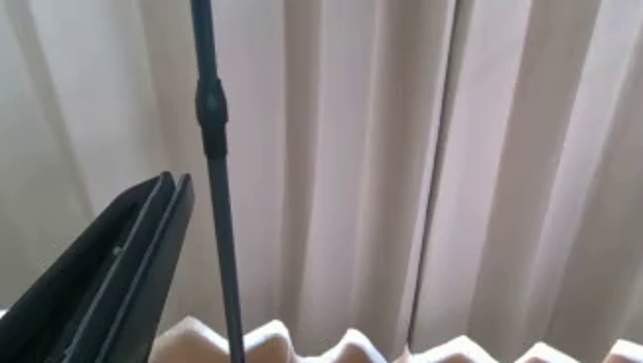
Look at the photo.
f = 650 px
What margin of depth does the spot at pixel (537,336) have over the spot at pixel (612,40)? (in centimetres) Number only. 48.3
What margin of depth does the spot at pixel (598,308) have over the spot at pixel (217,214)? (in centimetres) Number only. 50.7
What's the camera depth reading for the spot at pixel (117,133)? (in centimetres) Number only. 109.6
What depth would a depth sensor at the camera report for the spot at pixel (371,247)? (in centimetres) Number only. 124.5
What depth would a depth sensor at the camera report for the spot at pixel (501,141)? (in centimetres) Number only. 105.8
